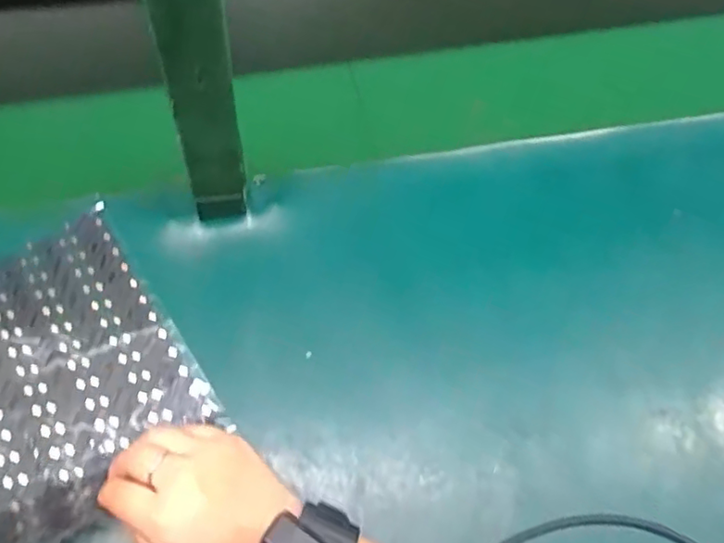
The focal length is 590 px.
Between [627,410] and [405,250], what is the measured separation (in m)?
0.185

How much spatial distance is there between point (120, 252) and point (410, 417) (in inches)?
9.86

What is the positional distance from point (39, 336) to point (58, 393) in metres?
0.046

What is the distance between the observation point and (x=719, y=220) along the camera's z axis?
533 millimetres

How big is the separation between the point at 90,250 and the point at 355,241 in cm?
21.2

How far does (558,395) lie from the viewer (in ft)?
1.478

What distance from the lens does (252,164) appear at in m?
0.499

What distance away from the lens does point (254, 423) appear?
41.4cm

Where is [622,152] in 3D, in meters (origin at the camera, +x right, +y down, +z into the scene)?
(0.217, -0.107, 0.532)

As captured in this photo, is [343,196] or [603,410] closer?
[603,410]

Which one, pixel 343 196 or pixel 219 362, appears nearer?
pixel 219 362

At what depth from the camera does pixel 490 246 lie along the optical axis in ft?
1.636

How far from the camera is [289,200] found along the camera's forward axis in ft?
1.620

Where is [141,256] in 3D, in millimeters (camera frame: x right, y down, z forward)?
(-178, -14, 451)

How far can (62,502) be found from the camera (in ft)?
1.208

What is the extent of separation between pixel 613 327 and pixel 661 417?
0.067 meters

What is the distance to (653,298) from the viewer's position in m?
0.506

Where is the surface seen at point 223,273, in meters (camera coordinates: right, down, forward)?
(-0.111, 0.000, 0.454)

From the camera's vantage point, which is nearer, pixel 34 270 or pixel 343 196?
pixel 34 270

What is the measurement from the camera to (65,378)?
40.2 cm

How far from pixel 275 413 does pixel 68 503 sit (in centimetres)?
14.1
